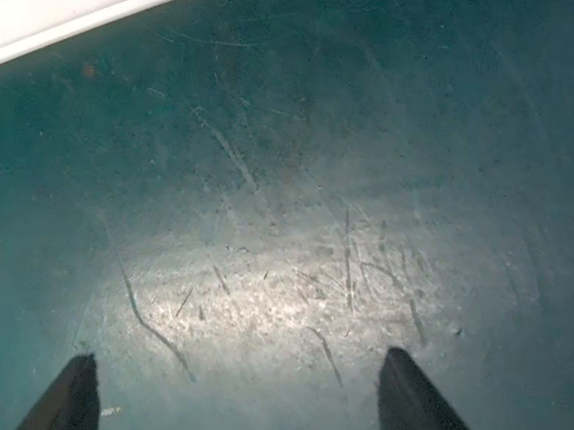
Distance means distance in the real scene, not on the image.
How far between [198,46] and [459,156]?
0.118m

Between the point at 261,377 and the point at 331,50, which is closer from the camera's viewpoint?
the point at 331,50

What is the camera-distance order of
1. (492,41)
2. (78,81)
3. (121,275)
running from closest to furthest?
(492,41) → (78,81) → (121,275)

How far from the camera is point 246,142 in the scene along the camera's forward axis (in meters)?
0.218

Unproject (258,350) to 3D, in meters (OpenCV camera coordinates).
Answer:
(-0.015, 0.056, 0.247)

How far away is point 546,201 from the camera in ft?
0.699

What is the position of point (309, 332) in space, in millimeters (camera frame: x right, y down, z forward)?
(9, 47, 242)

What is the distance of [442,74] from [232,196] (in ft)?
0.333

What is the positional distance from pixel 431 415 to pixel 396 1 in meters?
0.152

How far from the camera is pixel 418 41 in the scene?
0.650 ft

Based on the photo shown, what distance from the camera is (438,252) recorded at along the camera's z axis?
0.735 ft

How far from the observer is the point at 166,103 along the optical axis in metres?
0.216

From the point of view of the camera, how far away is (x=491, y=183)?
213 millimetres

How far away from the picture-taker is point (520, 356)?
234 mm

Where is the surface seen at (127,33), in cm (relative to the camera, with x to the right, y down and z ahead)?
(-7.3, -7.8, 20.8)

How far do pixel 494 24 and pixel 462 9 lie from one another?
0.044ft

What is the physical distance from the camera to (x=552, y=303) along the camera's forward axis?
225mm

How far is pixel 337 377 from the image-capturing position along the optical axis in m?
0.246

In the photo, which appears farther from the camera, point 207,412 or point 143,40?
point 207,412

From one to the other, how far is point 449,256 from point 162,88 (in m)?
0.141

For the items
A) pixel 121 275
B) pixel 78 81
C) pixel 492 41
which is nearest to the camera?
pixel 492 41

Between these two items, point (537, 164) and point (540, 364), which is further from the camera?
point (540, 364)
